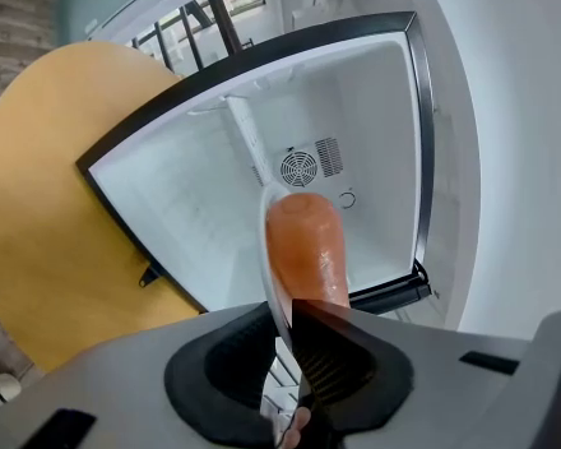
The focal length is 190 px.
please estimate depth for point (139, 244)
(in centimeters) Around 27.7 centimeters.
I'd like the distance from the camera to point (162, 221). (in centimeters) 30.5 centimeters from the camera.
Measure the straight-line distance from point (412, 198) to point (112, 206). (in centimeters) The distance is about 43.7 centimeters.
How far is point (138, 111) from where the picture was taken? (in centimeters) 16.3 centimeters, roughly.
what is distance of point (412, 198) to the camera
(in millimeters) Point (412, 198) sits about 238 millimeters away.
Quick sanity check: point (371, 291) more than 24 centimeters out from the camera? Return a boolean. true
